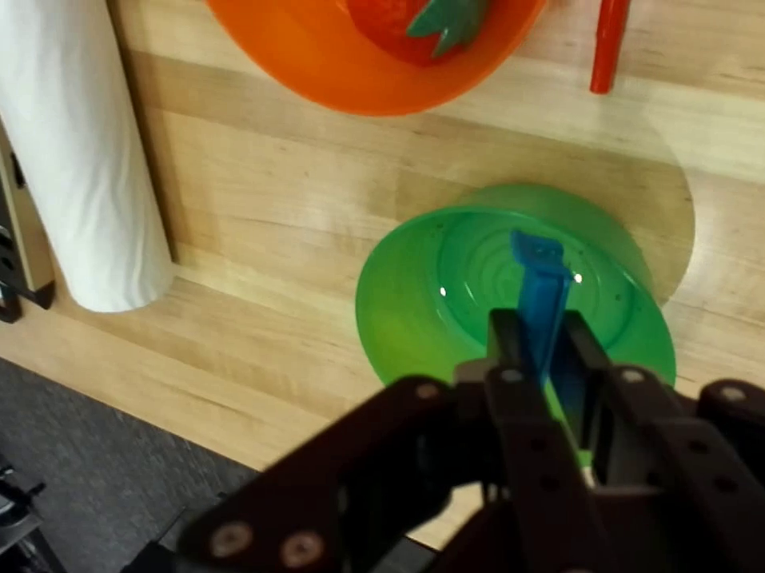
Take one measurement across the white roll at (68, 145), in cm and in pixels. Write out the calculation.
Actual span ≈ 6.3 cm
Opposite edges: (19, 165), (135, 119)
Span in the image = sqrt((135 - 19)^2 + (165 - 119)^2) = 125 px
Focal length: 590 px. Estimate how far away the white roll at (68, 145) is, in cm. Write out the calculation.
Distance = focal length * actual span / span in the image = 590 * 6.3 / 125 = 29.7 cm
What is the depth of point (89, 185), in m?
0.291
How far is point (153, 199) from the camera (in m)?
0.317
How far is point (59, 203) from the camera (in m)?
0.298
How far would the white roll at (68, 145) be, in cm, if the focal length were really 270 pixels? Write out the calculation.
Distance = focal length * actual span / span in the image = 270 * 6.3 / 125 = 13.6 cm
